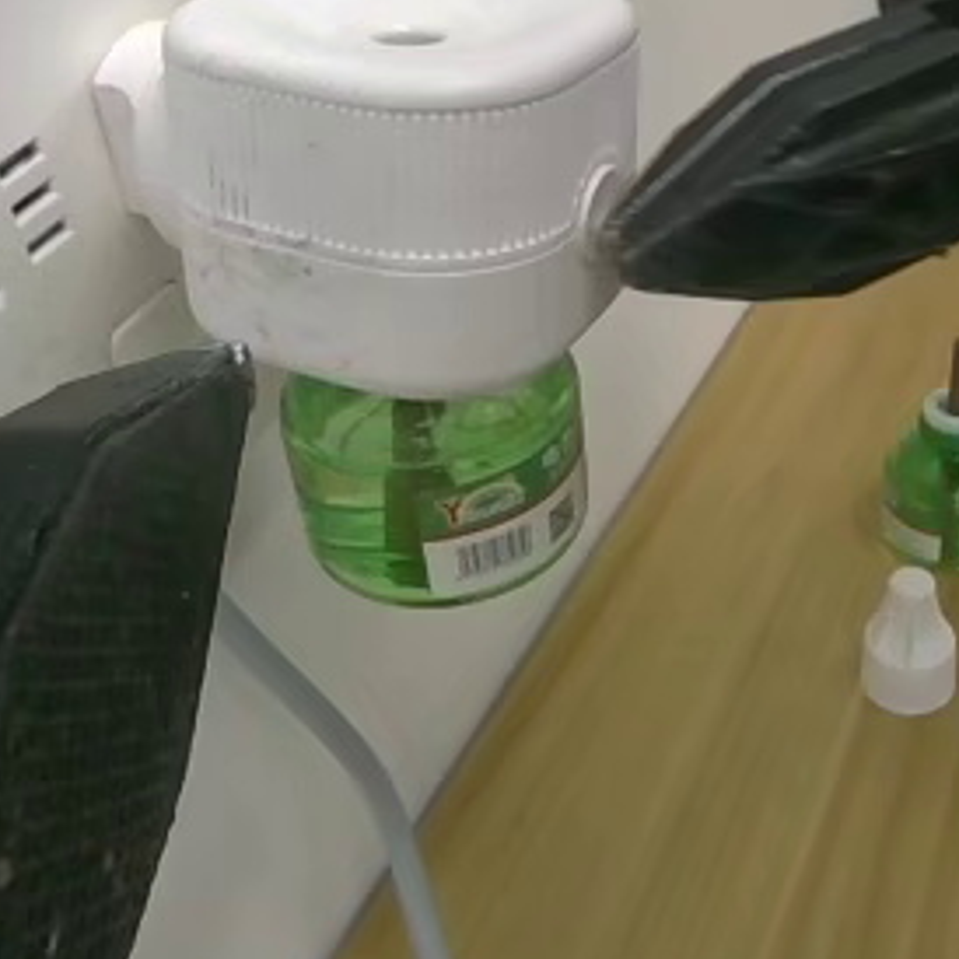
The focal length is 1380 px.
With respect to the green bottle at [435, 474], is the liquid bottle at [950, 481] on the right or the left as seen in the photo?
right
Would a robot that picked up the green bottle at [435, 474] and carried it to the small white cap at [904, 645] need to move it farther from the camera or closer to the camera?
farther
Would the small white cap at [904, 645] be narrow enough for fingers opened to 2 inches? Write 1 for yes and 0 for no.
1
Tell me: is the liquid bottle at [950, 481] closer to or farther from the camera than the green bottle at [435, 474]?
farther
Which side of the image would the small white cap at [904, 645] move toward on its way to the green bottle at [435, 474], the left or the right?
left
